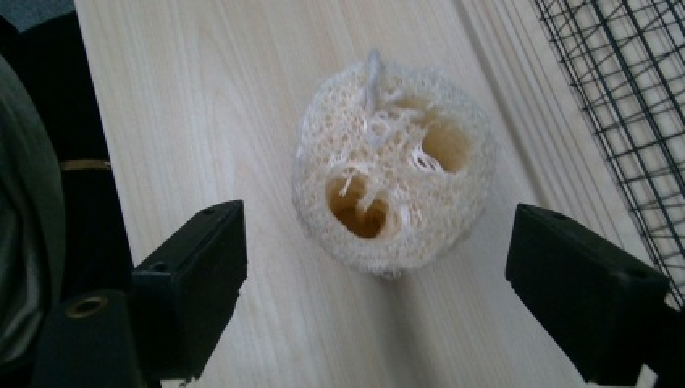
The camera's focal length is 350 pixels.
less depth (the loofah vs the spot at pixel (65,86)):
The loofah.
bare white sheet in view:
No.
